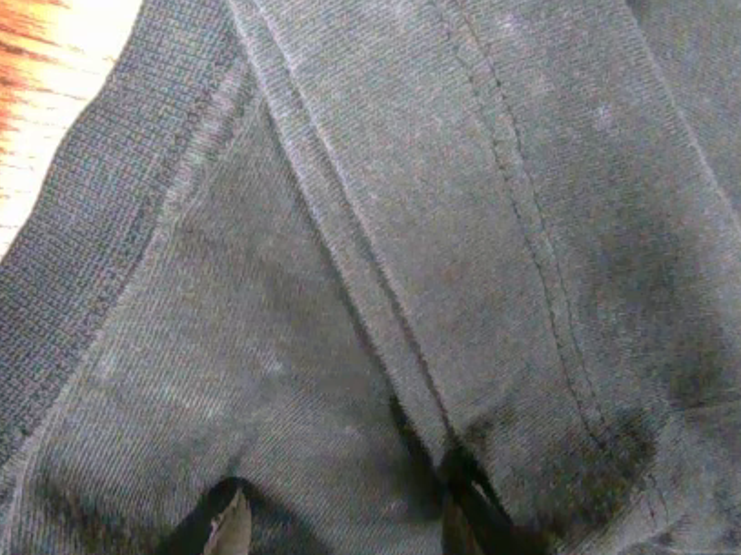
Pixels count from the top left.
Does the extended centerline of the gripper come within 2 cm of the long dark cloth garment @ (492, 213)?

No.

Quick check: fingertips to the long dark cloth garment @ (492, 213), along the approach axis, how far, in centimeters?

It's 2.5 cm.

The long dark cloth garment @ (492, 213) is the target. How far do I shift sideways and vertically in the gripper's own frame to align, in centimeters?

Move the gripper 2.5 cm right and 4.2 cm up.

